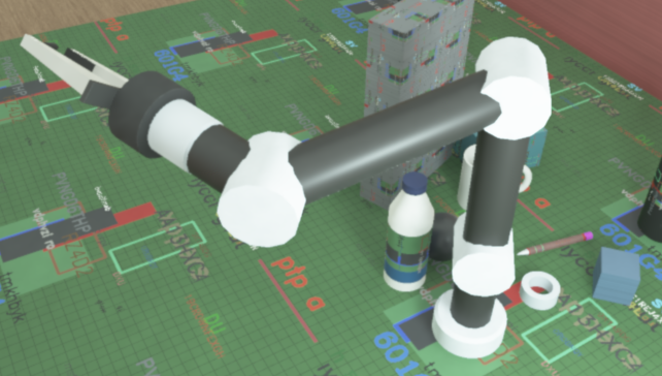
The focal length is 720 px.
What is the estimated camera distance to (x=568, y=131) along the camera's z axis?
121.5 centimetres

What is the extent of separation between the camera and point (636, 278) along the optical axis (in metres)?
0.89

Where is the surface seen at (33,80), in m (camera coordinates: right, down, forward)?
(-0.532, -0.193, 1.312)

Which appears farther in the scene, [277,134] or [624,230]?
[624,230]

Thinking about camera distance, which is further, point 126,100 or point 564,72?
point 564,72

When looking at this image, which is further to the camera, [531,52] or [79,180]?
[79,180]

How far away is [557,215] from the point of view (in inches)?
41.43

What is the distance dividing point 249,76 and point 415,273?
22.91 inches

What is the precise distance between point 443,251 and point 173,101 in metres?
0.44

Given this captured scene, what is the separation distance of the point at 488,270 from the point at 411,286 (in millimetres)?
183

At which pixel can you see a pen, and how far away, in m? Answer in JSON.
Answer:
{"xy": [556, 244], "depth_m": 0.993}

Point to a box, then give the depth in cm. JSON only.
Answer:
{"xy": [416, 65], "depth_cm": 92.3}

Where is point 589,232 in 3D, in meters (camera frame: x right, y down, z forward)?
(0.369, 0.064, 1.009)

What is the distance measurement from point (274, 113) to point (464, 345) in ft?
1.87

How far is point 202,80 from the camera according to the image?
4.336 ft

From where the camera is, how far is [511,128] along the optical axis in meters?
0.65

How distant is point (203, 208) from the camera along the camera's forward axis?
105.7cm

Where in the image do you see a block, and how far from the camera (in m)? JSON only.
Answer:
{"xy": [616, 276], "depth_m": 0.897}

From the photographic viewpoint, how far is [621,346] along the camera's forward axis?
87.1cm

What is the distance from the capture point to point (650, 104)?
1284 millimetres
